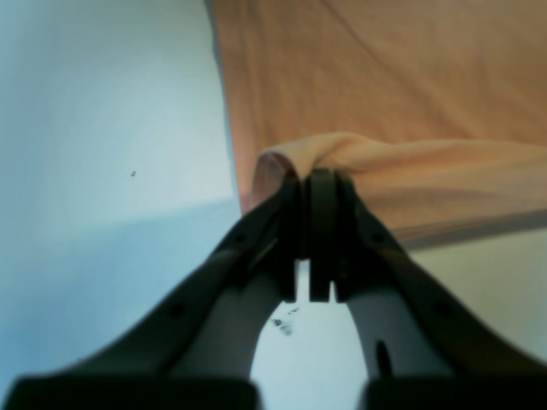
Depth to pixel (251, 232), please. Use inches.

Looks like 3.5 inches.

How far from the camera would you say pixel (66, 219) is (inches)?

That's 7.0 inches.

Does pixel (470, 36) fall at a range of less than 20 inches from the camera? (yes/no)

Yes

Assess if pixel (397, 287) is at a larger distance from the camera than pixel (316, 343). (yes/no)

No

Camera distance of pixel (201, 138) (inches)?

About 7.5 inches.

